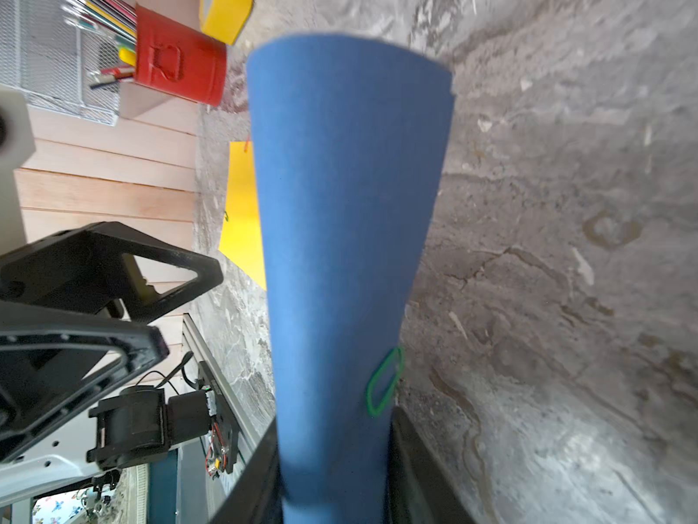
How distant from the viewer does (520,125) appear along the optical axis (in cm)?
12.1

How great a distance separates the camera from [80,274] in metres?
0.158

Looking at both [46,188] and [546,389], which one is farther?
[46,188]

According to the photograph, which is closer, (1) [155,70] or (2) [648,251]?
(2) [648,251]

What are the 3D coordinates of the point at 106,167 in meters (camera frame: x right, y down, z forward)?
(-0.466, -0.169, 0.549)

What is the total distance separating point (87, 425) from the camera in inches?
13.47

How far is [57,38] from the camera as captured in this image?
44.9cm

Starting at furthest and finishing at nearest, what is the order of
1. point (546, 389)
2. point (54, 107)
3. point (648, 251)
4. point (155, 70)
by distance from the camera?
point (54, 107), point (155, 70), point (546, 389), point (648, 251)

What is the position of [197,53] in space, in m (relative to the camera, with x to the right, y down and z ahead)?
(-0.221, -0.284, 0.417)

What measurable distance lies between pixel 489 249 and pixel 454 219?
22 mm

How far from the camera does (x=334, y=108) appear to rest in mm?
47

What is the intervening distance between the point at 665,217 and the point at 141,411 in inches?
19.66

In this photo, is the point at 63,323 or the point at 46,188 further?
the point at 46,188

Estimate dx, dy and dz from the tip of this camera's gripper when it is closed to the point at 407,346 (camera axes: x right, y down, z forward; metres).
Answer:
(0.035, -0.005, 0.072)

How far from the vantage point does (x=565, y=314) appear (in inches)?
4.32

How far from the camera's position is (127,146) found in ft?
1.834

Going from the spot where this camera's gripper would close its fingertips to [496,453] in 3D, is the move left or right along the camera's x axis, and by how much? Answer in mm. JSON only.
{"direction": "right", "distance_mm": 66}

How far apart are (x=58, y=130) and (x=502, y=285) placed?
0.725 metres

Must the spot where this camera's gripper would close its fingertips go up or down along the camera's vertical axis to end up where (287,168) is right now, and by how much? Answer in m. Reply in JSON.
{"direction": "up", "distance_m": 0.065}

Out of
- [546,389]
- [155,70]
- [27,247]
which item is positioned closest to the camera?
[546,389]

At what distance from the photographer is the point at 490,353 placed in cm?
13.1

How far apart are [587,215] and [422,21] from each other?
0.412ft

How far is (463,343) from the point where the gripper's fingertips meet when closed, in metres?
0.073

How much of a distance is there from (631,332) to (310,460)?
0.106m

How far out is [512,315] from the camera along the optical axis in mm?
124

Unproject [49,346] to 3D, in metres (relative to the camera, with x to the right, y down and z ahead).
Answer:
(-0.112, 0.029, 0.107)

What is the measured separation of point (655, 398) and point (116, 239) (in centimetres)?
24.3
